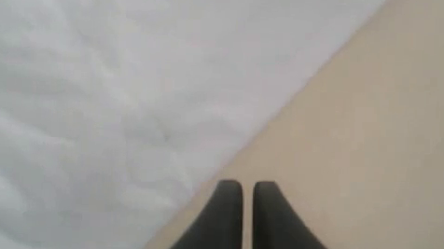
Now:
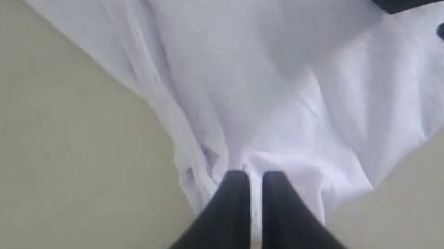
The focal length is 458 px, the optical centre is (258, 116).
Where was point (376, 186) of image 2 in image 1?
hidden
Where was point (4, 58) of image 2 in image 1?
out of view
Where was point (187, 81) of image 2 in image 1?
out of view
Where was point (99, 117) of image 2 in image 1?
out of view
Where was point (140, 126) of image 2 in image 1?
out of view
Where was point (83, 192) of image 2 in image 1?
out of view
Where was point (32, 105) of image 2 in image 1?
out of view
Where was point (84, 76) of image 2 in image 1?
out of view
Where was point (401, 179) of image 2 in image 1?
hidden
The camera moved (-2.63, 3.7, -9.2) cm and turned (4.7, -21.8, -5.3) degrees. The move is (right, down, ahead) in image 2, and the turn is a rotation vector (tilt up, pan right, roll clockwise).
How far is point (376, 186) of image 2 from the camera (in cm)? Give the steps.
In image 1: hidden, so can't triangulate
Depth by eye ≈ 30.9 cm
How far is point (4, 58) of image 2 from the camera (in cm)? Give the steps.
In image 1: out of view, so can't triangulate
Depth by eye ≈ 29.3 cm
